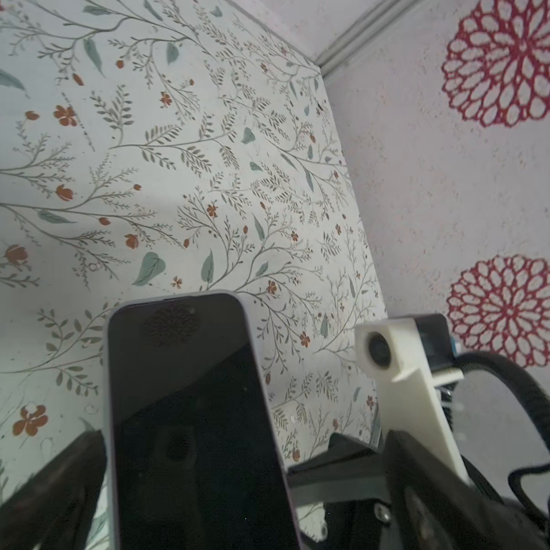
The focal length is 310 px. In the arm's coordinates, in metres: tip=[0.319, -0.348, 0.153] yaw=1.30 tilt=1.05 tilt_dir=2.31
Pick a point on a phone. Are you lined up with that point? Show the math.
Phone: pixel (199, 474)
Going straight down, the gripper lands at: (137, 433)
Error right in the picture ≈ 0.022 m
Error up in the picture ≈ -0.016 m
Picture right, in the arm's axes = (cos(yaw), sin(yaw)) = (cos(1.30), sin(1.30)) = (0.267, 0.964)
Picture up, in the arm's axes = (-sin(yaw), cos(yaw)) = (-0.964, 0.267)
Move = error right × picture right + error up × picture up = 0.022 × (0.267, 0.964) + (-0.016) × (-0.964, 0.267) = (0.021, 0.017) m
Target = tip + move = (0.319, -0.348) + (0.021, 0.017) = (0.340, -0.331) m
Length of the move = √(0.021² + 0.017²) = 0.027 m
Lined up (within 0.02 m)? 0.027 ≥ 0.02, so no
